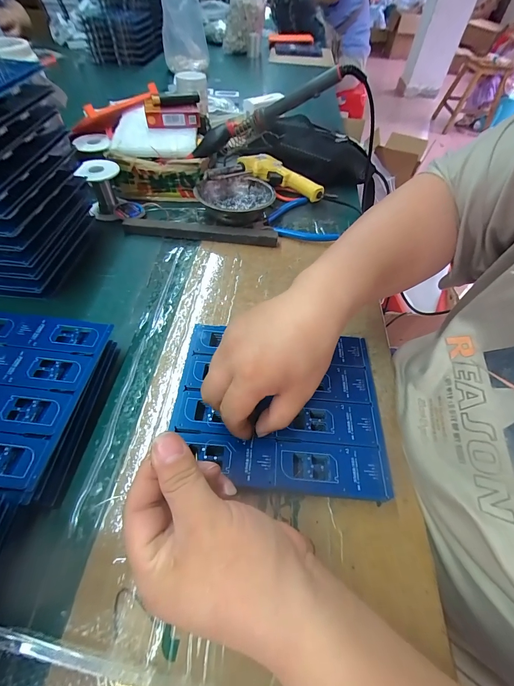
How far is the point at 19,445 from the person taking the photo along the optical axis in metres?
0.242

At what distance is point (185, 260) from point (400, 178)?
64.43 inches

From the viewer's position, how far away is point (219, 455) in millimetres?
254

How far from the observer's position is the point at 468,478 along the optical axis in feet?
0.740

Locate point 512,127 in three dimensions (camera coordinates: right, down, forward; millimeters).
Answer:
(213, -179, 247)

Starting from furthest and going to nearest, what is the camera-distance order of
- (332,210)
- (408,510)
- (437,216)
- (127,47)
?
(127,47), (332,210), (437,216), (408,510)

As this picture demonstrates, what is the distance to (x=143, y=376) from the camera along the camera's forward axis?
32.0 centimetres

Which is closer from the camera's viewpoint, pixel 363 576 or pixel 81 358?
pixel 363 576

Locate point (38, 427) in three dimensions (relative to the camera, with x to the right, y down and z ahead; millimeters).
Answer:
(-185, 71, 251)

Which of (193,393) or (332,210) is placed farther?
(332,210)

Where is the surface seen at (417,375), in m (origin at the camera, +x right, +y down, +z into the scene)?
(0.160, 0.033, 0.296)

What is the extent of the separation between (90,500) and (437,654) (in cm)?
27.5

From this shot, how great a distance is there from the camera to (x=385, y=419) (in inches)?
11.96

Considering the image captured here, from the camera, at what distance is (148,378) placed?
319 millimetres

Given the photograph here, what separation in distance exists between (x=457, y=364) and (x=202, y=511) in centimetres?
25.2

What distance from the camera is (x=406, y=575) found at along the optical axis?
229mm

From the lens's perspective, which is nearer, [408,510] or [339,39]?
[408,510]

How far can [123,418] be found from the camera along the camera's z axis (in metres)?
0.291

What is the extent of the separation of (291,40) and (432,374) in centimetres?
158.5

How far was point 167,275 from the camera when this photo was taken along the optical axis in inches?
16.32

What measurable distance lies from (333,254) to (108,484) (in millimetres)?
278

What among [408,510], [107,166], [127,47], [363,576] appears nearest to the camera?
[363,576]

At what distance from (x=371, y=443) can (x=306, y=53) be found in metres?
1.523
